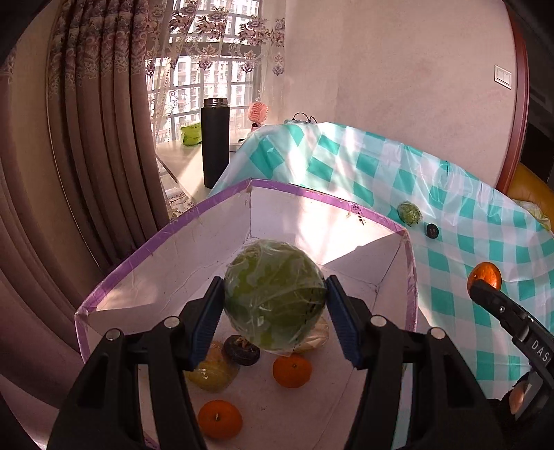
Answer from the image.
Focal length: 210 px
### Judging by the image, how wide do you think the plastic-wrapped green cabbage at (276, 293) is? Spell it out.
Five centimetres

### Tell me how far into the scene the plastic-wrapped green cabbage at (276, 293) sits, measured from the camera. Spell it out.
Nine centimetres

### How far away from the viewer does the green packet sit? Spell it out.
Eighty-two centimetres

